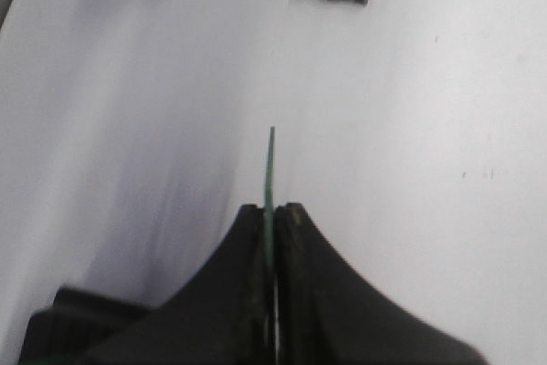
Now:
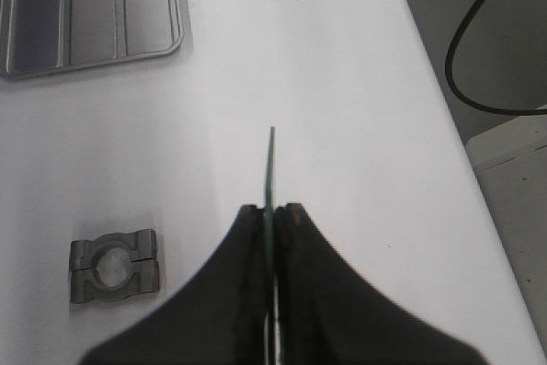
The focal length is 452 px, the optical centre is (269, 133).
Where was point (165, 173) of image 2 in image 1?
out of view
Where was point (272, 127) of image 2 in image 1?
out of view
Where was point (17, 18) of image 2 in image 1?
out of view
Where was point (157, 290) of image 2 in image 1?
[367, 1]
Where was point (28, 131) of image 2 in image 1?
out of view
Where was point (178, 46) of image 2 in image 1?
out of view
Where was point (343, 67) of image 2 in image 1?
out of view
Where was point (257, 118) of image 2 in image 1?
out of view
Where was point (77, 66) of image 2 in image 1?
out of view
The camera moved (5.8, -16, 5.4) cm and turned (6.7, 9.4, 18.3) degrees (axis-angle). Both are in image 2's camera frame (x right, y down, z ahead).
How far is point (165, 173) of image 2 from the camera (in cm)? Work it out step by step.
Same point in image 1: out of view, so can't triangulate
Estimated depth ≈ 31.4 cm
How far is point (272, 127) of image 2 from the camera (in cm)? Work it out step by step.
Same point in image 1: out of view, so can't triangulate
Estimated depth ≈ 32.4 cm
